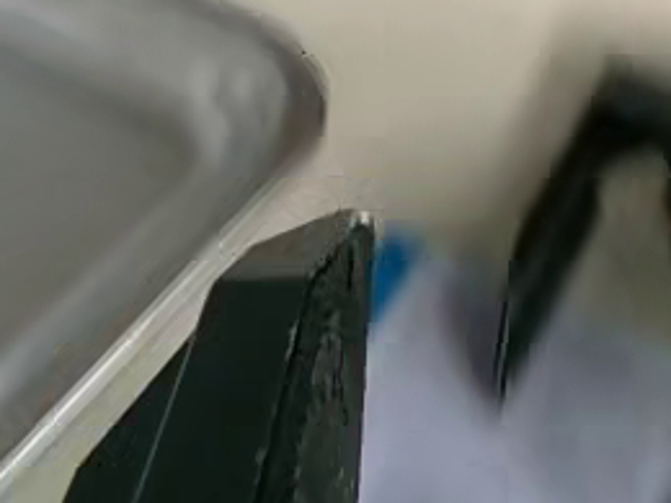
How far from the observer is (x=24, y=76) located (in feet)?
0.986

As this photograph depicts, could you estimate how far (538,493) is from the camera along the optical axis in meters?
0.216

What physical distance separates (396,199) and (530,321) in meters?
0.055

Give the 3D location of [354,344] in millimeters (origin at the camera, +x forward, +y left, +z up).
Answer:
(91, -2, -8)

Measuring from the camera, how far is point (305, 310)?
76 mm

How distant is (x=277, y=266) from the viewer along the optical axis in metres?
0.082

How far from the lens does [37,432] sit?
215 mm

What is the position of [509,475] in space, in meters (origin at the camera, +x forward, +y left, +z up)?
(0.218, -0.037, -0.047)

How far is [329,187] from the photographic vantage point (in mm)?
278

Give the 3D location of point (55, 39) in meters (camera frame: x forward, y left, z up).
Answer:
(0.307, 0.082, 0.063)

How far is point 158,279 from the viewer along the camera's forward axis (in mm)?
247

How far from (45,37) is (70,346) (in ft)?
0.385

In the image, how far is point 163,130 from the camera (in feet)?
0.940

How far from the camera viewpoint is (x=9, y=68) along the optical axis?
30.1cm
